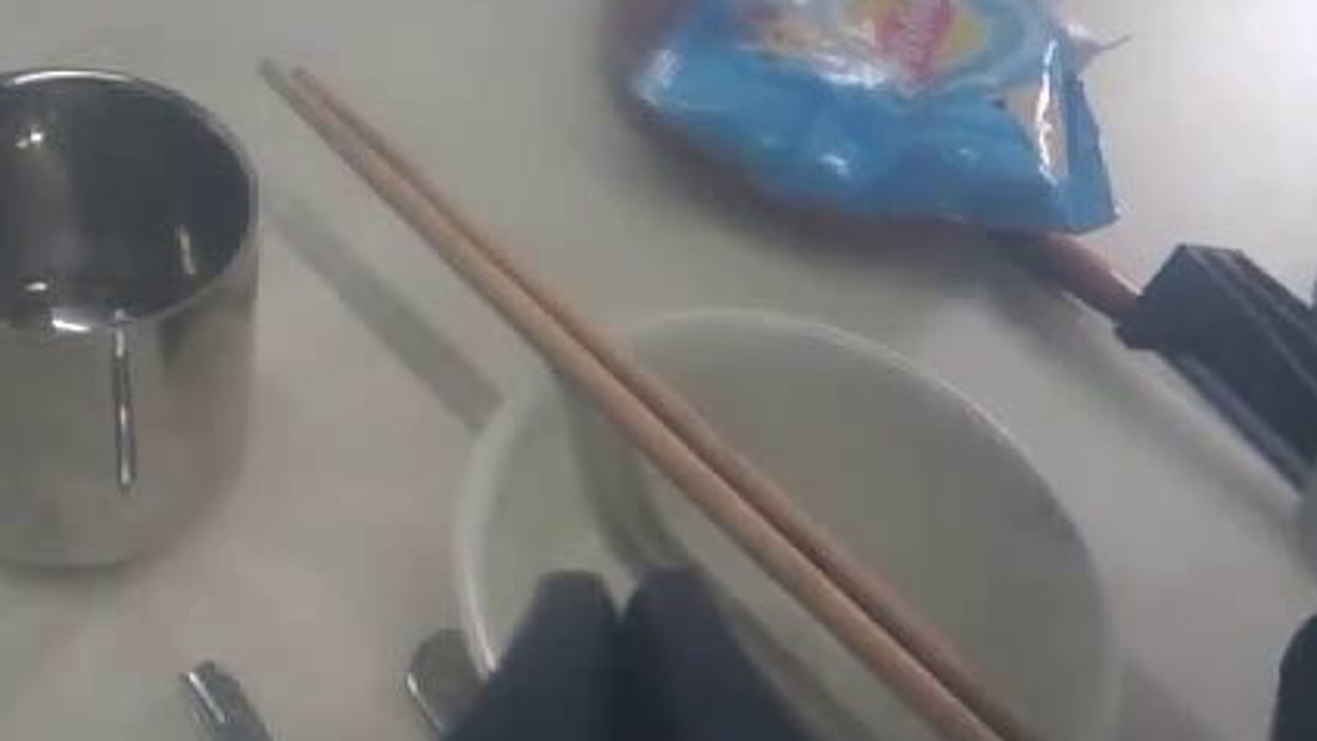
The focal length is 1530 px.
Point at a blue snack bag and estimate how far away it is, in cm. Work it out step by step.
Position in the image: (876, 79)
Edge pixels: (657, 46), (1091, 114)
Apparent span = sqrt((1091 - 657)**2 + (114 - 46)**2) = 439 px
Physical span ~ 12.4 cm
Depth = focal length * physical span / apparent span = 1530 * 12.4 / 439 = 43.2 cm
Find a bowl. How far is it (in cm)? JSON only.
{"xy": [882, 453], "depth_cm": 36.6}
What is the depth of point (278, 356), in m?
0.39
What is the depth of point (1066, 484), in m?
0.42
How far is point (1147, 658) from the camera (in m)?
0.38
